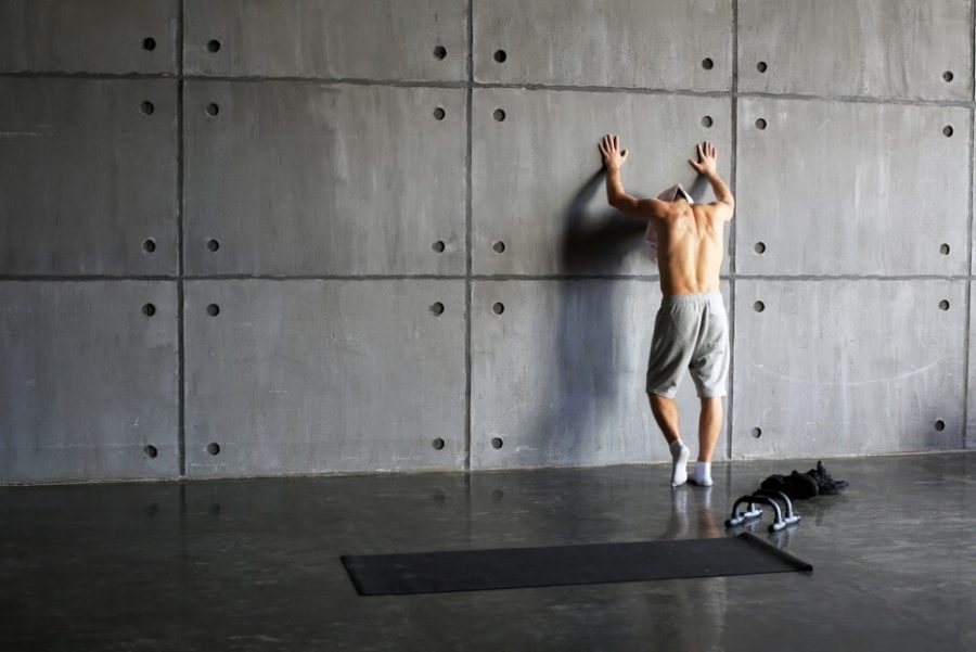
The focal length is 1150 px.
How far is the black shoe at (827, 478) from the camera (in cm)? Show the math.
Edge pixels: (809, 469), (840, 493)
True span across the view ≈ 22.2 cm
Apparent span = √((840 − 809)² + (493 − 469)²) = 39 px
Distance from the camera = focal length × true span / apparent span = 1150 × 22.2 / 39 = 654.6 cm
